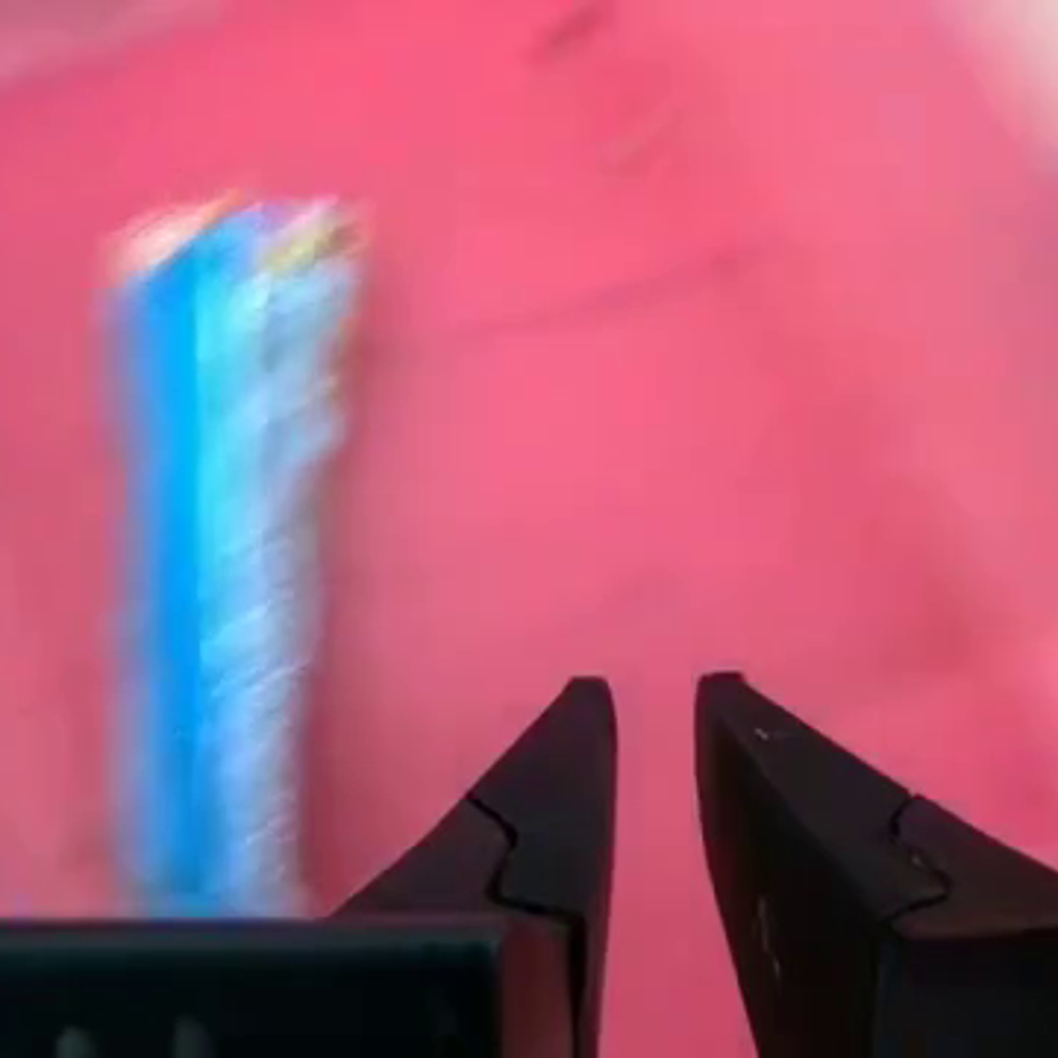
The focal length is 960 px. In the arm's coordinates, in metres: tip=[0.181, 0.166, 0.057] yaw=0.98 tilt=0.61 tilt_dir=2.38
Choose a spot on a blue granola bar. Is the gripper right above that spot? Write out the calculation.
Blue granola bar: at (224, 559)
Where the gripper would land: (572, 733)
Error right in the picture ~ -0.063 m
Error up in the picture ~ 0.029 m
Picture right, in the arm's axes = (cos(yaw), sin(yaw)) = (cos(0.98), sin(0.98)) = (0.557, 0.830)
Picture up, in the arm's axes = (-sin(yaw), cos(yaw)) = (-0.830, 0.557)
Move = error right * picture right + error up * picture up = -0.063 * (0.557, 0.830) + 0.029 * (-0.830, 0.557) = (-0.059, -0.036) m
Goal = tip + move = (0.181, 0.166) + (-0.059, -0.036) = (0.122, 0.130) m
Length of the move = sqrt((-0.059)**2 + (-0.036)**2) = 0.069 m
Lined up (within 0.02 m)? 0.069 >= 0.02, so no
